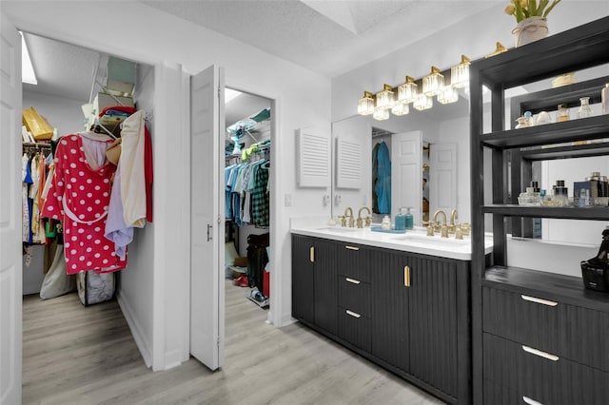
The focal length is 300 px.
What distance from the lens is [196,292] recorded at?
2.17 m

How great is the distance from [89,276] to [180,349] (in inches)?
70.0

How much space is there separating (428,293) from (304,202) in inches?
59.9

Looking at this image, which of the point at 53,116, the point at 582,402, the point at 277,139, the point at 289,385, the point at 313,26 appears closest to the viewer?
the point at 582,402

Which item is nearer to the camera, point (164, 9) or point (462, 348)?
point (462, 348)

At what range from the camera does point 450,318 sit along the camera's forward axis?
1.67m

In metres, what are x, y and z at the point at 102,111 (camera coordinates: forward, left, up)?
(2.46, 1.68, 0.75)

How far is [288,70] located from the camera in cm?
288

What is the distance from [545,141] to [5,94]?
2777mm

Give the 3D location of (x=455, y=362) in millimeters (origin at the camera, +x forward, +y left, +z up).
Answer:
(1652, -839, -892)

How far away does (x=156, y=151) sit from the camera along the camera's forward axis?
208cm

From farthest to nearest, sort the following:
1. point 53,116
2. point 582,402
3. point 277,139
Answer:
point 53,116, point 277,139, point 582,402

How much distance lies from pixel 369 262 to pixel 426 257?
0.46m

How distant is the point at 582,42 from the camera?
131 centimetres

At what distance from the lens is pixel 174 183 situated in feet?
7.12

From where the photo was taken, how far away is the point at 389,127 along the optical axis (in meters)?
2.75

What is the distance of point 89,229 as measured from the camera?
7.39 ft

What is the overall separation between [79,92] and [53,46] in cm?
123

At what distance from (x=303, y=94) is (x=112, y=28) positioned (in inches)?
64.2

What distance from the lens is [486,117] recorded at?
6.50 ft

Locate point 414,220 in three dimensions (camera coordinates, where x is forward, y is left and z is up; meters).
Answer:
(2.55, -0.95, -0.15)

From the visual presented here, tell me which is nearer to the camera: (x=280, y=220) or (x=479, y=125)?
(x=479, y=125)
